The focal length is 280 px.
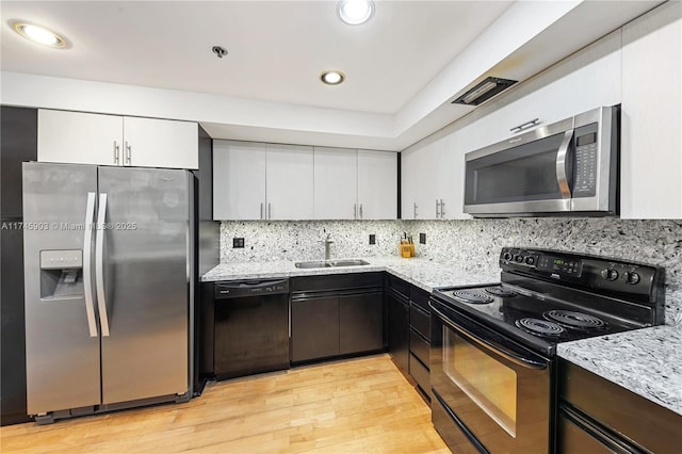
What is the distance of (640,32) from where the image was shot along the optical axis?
106cm

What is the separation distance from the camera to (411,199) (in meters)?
2.94

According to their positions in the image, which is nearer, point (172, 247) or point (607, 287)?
point (607, 287)

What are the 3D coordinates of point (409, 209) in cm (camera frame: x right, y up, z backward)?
(74, 19, -298)

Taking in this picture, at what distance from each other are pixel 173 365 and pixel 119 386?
1.17ft

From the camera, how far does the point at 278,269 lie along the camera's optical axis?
262 centimetres

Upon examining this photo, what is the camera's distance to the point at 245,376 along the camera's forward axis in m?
2.48

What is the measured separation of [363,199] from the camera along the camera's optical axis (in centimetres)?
312

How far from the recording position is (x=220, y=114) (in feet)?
7.35

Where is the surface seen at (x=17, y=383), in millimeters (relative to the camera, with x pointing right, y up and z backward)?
(-2224, -1073, -1898)

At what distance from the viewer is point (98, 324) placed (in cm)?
193

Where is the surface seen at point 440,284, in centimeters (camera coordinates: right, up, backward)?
(70, -40, -194)

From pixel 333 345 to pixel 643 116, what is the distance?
254 cm

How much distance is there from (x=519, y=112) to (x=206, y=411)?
114 inches

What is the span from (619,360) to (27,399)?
130 inches

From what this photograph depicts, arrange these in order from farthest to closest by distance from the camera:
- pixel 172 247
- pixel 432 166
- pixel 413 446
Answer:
pixel 432 166, pixel 172 247, pixel 413 446

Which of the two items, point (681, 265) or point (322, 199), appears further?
point (322, 199)

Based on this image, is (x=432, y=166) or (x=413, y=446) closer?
(x=413, y=446)

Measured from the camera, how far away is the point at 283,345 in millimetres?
2504

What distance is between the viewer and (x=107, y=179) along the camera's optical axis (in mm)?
1934

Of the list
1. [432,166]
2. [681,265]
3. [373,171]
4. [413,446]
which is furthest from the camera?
[373,171]

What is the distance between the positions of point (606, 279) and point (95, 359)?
3.15 meters

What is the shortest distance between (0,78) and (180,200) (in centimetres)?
138
